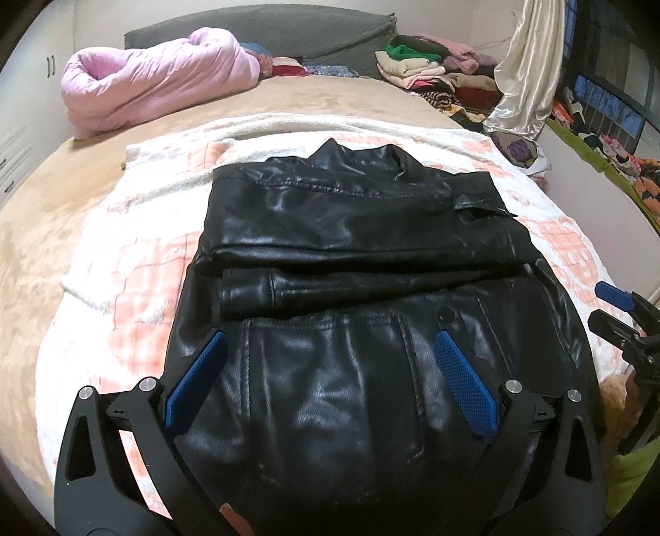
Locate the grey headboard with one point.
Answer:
[268, 29]

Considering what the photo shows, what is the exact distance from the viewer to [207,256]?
201mm

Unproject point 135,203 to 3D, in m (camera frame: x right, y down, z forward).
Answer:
(-0.278, -0.086, 0.276)

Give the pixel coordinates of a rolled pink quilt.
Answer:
(156,78)

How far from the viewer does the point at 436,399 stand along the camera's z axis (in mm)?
161

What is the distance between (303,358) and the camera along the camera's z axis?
0.173 m

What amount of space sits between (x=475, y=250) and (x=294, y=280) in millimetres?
192

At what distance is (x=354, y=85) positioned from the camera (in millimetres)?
1114

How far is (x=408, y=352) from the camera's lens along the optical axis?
18.4 cm

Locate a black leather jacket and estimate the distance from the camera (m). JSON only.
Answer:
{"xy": [354, 256], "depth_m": 0.218}

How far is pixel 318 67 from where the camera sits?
1.427 metres

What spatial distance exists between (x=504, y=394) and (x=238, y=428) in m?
0.154

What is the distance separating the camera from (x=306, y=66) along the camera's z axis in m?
1.439

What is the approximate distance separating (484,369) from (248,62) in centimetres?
125.4

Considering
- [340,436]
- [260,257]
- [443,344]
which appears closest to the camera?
[443,344]

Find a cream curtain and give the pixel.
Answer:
(524, 74)

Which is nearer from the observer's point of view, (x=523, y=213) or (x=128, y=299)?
(x=128, y=299)

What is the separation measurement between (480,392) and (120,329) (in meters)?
0.262

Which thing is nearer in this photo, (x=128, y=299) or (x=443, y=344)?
(x=443, y=344)

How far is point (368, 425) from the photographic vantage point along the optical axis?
0.145 metres

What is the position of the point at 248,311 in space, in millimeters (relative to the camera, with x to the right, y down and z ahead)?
(-64, 38, 188)
